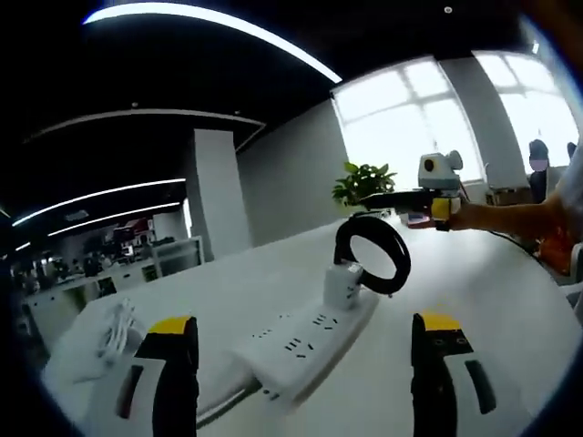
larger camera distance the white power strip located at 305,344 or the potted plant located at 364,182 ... potted plant
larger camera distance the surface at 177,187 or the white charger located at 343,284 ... surface at 177,187
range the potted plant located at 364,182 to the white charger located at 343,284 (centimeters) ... 85
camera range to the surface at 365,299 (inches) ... 9
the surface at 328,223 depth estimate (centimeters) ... 273
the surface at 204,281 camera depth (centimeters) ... 54
